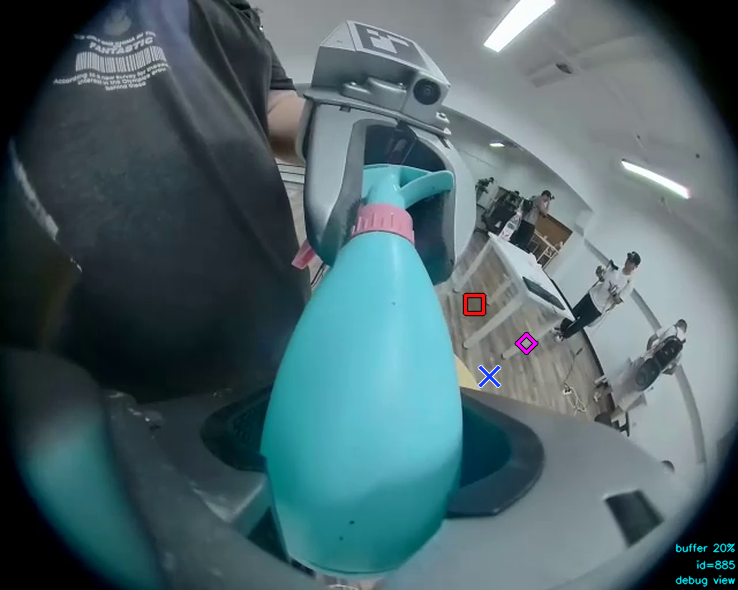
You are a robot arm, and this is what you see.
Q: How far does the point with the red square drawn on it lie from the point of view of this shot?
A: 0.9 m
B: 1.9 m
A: B: 1.9 m
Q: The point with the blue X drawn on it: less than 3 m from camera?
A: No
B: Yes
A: B: Yes
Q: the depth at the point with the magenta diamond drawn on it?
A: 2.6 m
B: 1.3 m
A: B: 1.3 m
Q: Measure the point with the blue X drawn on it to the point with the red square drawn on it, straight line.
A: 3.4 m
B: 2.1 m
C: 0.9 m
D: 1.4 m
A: C: 0.9 m
